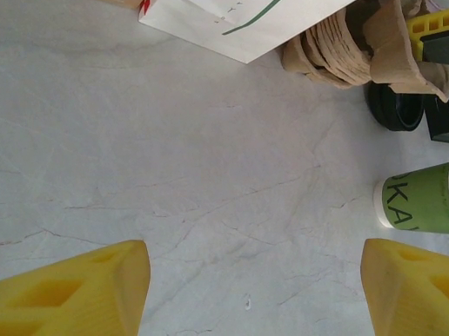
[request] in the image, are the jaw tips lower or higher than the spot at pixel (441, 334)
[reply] higher
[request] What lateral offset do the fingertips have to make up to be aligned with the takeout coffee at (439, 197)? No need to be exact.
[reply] right: 19 centimetres
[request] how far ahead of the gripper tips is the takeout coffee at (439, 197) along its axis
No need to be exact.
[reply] 22 centimetres
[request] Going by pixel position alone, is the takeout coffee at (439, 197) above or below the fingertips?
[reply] above
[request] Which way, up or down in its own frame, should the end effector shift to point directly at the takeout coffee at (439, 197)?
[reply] down
